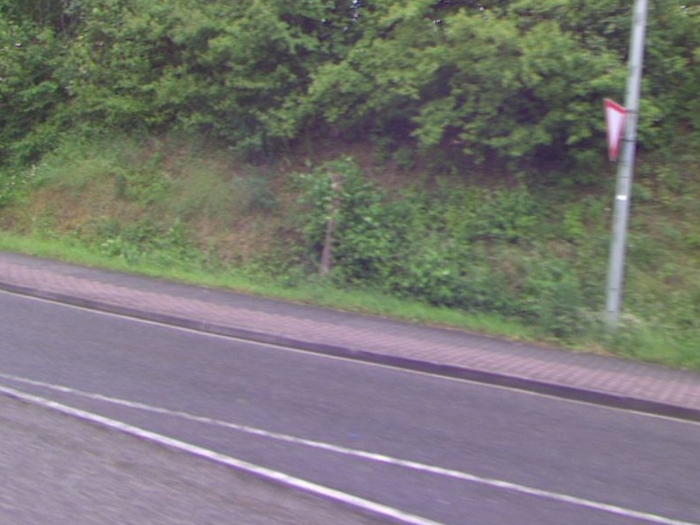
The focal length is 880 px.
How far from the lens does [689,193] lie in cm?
1319

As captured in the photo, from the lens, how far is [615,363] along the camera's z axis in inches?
432

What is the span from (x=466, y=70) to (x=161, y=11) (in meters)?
7.07

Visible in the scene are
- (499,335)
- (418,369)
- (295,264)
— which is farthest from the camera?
(295,264)

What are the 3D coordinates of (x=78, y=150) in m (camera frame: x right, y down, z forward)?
(-5.92, -2.36, 19.38)

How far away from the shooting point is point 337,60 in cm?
1671

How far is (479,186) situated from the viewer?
14694 millimetres

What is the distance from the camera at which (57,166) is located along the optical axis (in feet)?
64.5

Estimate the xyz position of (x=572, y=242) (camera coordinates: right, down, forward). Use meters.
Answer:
(3.47, -0.29, 13.50)

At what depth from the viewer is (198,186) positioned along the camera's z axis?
17058 millimetres

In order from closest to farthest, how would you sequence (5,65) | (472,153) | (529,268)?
(529,268), (472,153), (5,65)

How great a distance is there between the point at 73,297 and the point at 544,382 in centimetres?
645

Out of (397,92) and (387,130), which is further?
(387,130)

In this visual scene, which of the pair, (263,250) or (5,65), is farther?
(5,65)

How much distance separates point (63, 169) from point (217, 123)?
3.61 meters

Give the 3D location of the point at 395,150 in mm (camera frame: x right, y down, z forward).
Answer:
(851, -1964, 15911)

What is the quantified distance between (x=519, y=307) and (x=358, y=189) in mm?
3336

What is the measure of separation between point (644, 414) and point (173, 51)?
48.6ft

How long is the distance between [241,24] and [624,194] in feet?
26.4

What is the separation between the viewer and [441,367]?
954 cm

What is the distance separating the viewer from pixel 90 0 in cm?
1912

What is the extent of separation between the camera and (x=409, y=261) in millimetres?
14202

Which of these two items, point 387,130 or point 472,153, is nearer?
point 472,153
